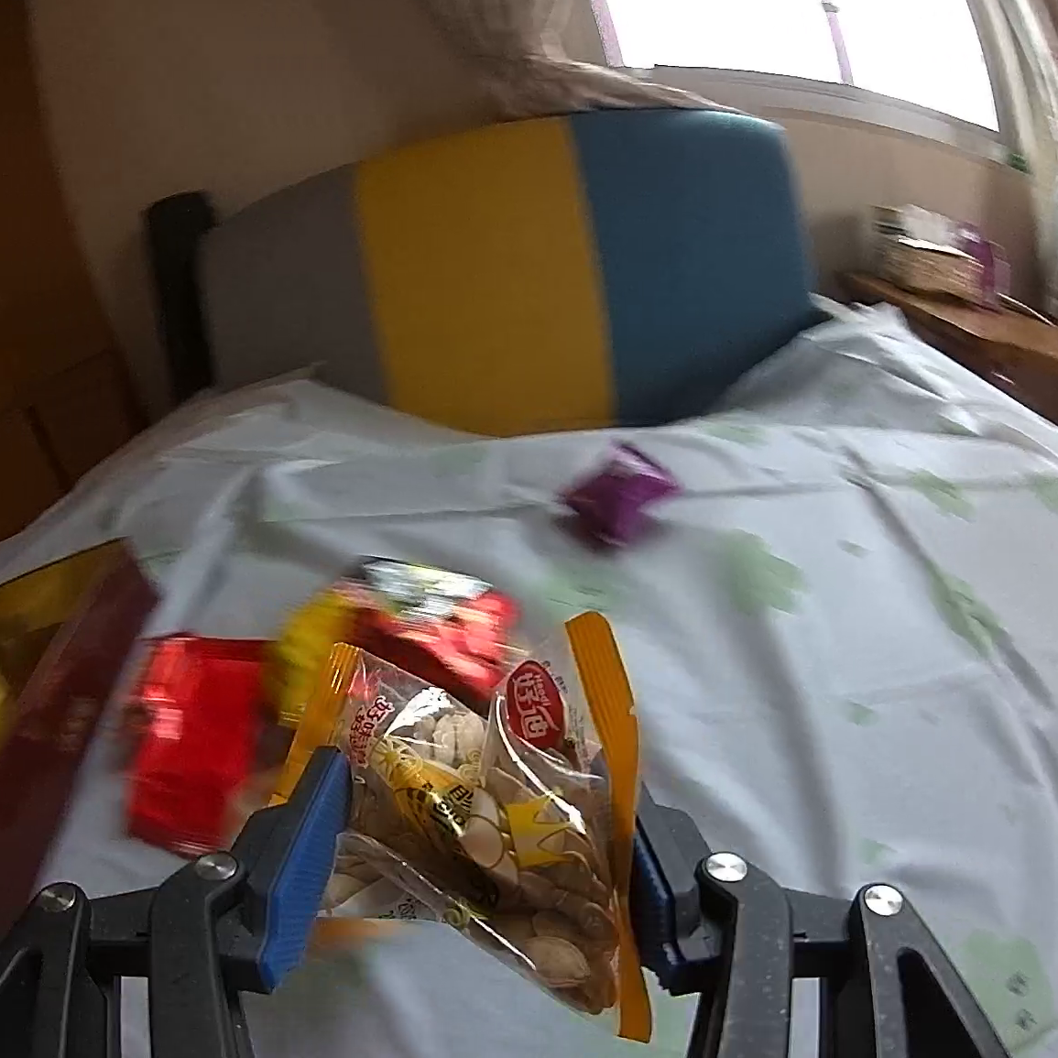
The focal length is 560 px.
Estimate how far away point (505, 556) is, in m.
0.32
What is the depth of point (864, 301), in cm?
77.3
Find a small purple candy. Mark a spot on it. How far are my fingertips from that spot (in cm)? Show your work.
Where the fingertips would meet: at (470, 762), depth ≈ 12.9 cm
Small purple candy: at (610, 503), depth ≈ 30.7 cm
Ahead = object depth − fingertip depth = 30.7 − 12.9 = 17.8 cm
Right of the fingertips ≈ 8.0 cm
Down from the fingertips ≈ -9.5 cm
Distance = √(ahead² + right² + down²) = √(17.8² + 8.0² + (-9.5)²) = 21.7 cm
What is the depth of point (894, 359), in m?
0.51
